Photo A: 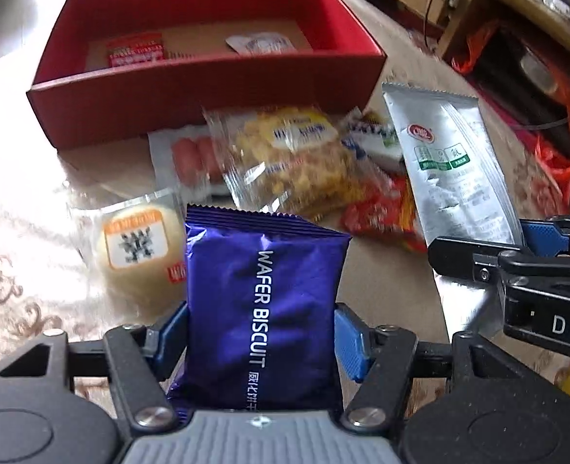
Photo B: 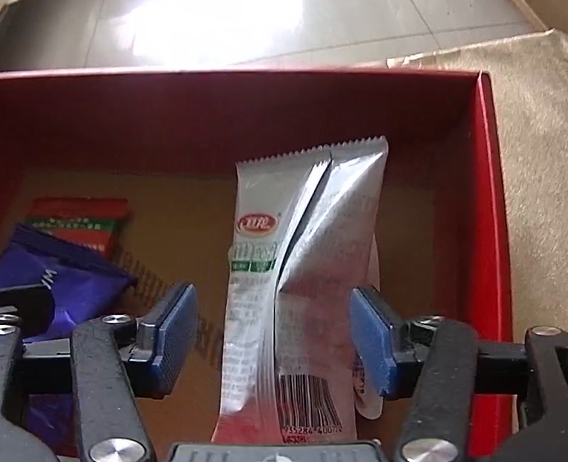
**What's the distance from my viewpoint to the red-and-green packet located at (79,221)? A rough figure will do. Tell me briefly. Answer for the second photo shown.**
Approximately 27cm.

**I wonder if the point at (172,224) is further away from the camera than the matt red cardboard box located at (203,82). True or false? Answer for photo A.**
false

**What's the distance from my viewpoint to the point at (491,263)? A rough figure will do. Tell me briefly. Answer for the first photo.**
Depth: 12cm.

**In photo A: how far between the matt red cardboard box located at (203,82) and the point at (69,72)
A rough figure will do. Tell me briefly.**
About 15cm, straight-line.

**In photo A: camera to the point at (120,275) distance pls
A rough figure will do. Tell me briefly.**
Close to 18cm.

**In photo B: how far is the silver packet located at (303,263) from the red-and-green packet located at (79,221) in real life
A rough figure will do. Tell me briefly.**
Approximately 14cm.

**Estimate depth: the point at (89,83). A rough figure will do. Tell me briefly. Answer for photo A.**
21cm.

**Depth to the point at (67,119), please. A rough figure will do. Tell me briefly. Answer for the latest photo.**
Close to 27cm.

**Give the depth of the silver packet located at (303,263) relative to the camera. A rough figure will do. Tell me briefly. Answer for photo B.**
I'd say 18cm.

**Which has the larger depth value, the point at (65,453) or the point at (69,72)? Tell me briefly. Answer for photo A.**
The point at (69,72), I'd say.

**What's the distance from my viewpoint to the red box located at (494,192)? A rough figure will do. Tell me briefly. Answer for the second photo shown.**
Looks like 17cm.

